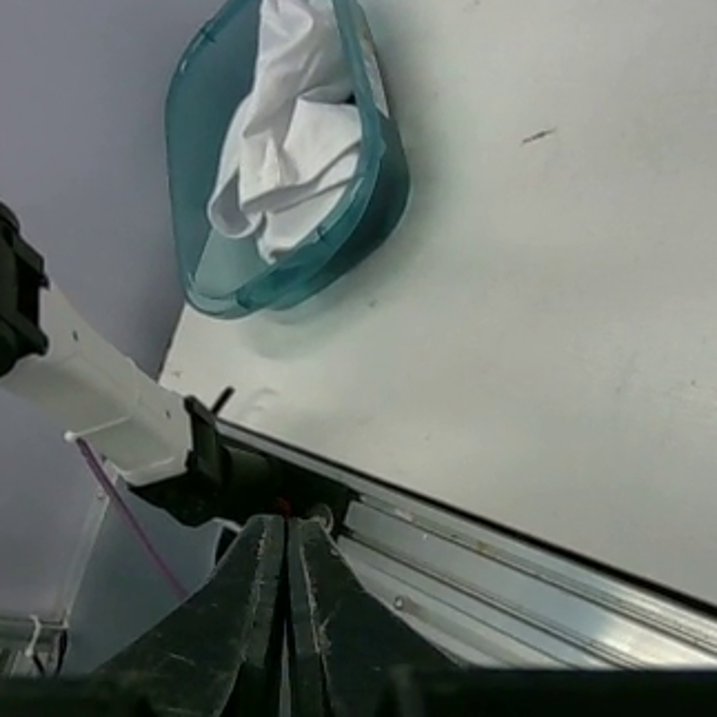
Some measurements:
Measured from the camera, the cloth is 72.2 centimetres away.
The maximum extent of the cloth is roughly 22.3 centimetres.
